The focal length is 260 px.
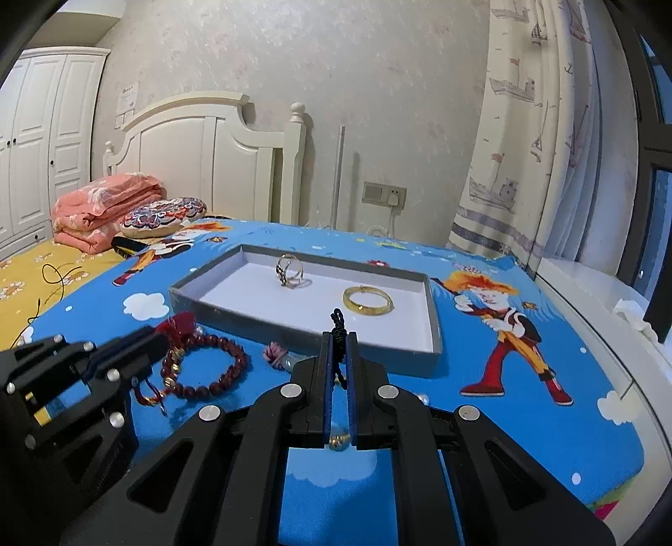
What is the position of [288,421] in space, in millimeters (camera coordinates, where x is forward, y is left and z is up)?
(68, 15, -43)

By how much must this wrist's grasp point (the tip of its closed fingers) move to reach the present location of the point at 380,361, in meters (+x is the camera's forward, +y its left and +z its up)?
(0.089, -0.036, -0.038)

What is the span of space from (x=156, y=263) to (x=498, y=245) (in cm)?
85.8

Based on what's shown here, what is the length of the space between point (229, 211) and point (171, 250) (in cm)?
76.8

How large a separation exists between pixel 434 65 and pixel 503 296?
3.198 feet

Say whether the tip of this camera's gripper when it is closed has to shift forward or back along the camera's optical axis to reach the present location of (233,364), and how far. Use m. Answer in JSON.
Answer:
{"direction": "forward", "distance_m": 0.072}

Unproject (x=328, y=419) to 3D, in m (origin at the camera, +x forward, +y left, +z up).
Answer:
(0.069, 0.003, -0.042)

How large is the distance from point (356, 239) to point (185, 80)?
1.38 m

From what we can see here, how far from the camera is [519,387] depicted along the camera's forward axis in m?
0.20

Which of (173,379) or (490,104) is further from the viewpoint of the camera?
(490,104)

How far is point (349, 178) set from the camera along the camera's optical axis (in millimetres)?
1014

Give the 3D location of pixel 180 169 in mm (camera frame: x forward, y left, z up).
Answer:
(1085, 822, 563)

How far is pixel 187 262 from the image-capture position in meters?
0.39

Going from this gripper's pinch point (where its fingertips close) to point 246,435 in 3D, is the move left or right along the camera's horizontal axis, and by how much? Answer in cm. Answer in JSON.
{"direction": "left", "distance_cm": 2.6}

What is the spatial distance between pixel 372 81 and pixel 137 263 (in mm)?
1032

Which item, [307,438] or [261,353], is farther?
[261,353]

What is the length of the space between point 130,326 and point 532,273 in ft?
2.35

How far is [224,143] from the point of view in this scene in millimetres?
993

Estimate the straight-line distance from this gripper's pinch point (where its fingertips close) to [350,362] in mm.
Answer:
31

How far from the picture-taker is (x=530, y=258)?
1.557ft

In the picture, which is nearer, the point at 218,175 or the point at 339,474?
the point at 339,474

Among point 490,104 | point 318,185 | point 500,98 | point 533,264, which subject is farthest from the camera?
point 318,185

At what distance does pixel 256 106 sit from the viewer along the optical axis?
947 millimetres

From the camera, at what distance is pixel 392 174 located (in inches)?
38.35

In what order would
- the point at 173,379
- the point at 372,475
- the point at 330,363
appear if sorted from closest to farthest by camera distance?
the point at 330,363 → the point at 372,475 → the point at 173,379

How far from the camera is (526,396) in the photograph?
0.19 meters

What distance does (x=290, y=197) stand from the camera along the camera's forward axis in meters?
1.03
